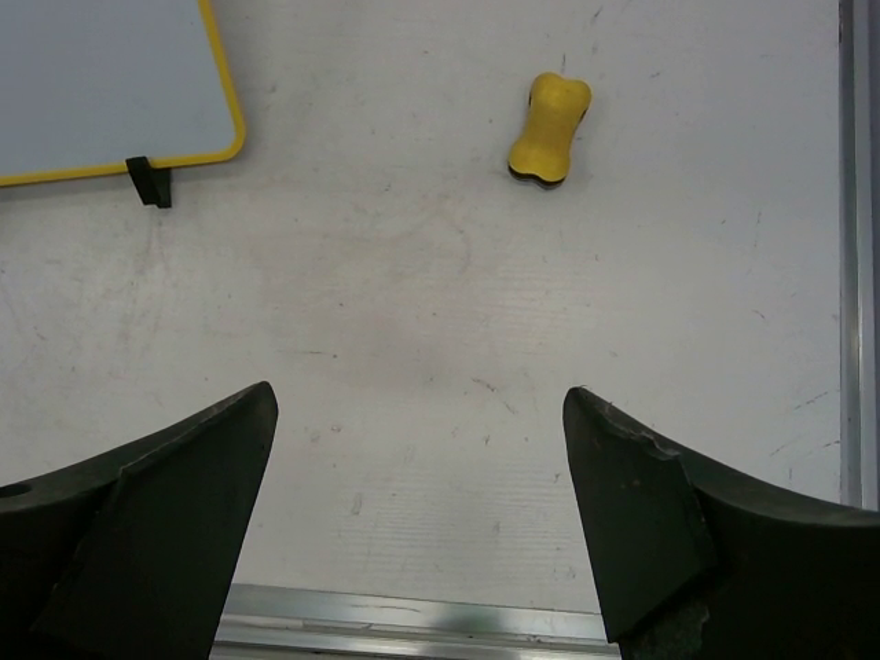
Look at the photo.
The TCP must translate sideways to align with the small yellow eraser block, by 8 centimeters right.
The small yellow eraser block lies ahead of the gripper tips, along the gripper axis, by 26 centimeters.
